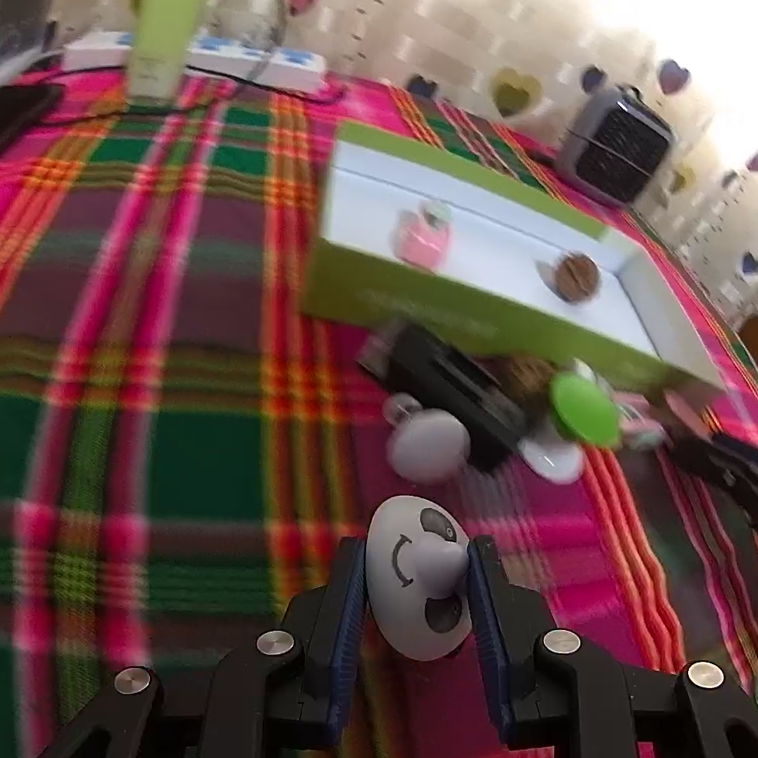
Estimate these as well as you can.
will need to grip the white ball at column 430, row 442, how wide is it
approximately 2.6 centimetres
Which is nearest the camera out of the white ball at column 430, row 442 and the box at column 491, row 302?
the white ball
